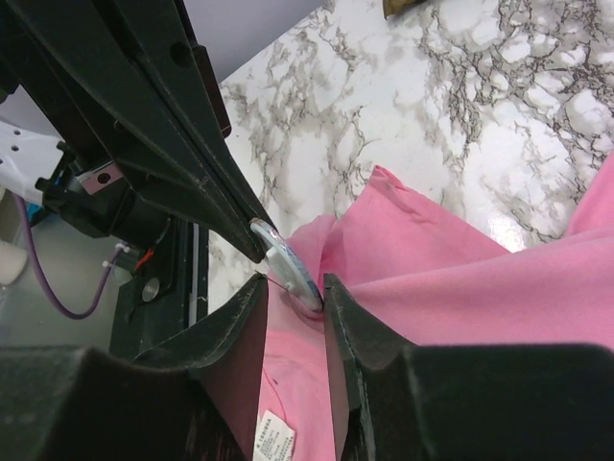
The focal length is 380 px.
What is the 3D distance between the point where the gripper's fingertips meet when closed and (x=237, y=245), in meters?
0.028

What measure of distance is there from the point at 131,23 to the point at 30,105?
2.184 feet

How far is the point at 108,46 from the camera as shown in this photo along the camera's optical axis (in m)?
0.126

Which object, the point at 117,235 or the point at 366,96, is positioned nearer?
the point at 366,96

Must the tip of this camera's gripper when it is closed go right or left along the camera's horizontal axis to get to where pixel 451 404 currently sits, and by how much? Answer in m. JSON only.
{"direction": "right", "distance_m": 0.018}

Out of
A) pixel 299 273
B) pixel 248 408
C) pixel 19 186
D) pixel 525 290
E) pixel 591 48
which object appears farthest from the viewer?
pixel 19 186

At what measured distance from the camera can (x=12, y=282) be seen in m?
0.735

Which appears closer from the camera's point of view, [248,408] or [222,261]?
[248,408]

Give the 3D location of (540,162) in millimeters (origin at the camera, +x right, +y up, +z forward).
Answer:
(163, 49, 263)

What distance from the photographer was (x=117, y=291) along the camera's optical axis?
503 mm

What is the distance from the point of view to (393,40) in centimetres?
41.3

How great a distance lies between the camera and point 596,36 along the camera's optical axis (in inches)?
11.09

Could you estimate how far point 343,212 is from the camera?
34.4 centimetres

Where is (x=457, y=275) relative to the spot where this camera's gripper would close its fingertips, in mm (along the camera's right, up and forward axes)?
(96, -6, 80)

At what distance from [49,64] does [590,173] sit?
297mm

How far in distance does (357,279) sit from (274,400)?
115 millimetres

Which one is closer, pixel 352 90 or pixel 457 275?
pixel 457 275

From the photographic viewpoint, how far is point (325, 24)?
508 mm

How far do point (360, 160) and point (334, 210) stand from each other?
0.182 feet

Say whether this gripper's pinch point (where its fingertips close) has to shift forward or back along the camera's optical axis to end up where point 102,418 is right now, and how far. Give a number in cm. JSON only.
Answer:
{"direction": "back", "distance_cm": 11.2}

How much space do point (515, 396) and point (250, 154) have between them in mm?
463

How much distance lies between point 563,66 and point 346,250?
0.218 m

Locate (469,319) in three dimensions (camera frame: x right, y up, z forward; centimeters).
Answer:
(9.8, -5.3, 22.9)

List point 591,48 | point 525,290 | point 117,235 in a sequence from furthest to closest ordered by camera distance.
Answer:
point 117,235 > point 591,48 > point 525,290

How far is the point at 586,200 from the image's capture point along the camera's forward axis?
0.738 feet

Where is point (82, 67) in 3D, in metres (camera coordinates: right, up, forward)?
(-0.075, 0.054, 0.123)

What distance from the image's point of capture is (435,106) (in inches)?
13.38
